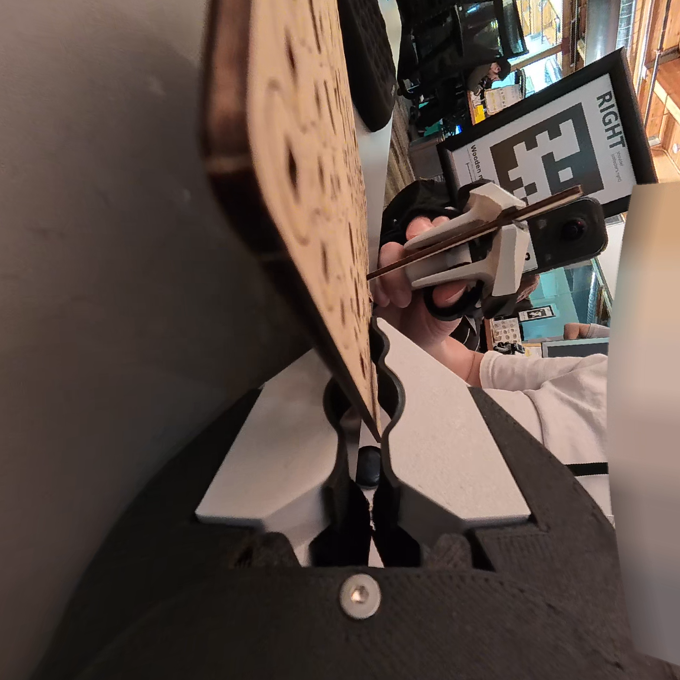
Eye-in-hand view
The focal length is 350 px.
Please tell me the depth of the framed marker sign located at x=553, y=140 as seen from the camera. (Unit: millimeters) 596 mm
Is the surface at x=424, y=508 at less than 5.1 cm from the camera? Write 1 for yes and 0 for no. 0
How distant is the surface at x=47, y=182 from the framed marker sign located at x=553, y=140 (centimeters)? 74.8 cm
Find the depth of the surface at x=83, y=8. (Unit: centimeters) 9.1 cm
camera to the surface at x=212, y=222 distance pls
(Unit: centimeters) 11.4 cm
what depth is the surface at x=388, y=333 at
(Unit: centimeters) 11.9 cm
